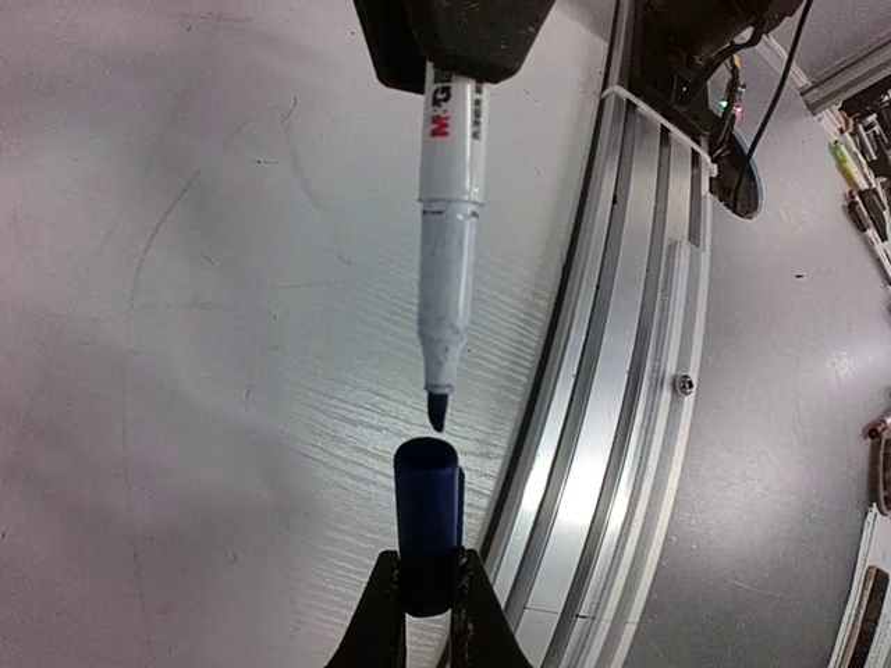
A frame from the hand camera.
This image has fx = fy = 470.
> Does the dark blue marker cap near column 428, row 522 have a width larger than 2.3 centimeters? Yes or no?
No
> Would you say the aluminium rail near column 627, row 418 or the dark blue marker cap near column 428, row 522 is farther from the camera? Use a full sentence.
Given the aluminium rail near column 627, row 418 and the dark blue marker cap near column 428, row 522, the farther one from the lens is the aluminium rail.
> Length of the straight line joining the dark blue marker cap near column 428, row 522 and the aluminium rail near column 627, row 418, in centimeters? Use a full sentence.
Taking depth into account, the dark blue marker cap near column 428, row 522 and the aluminium rail near column 627, row 418 are 15.7 centimeters apart.
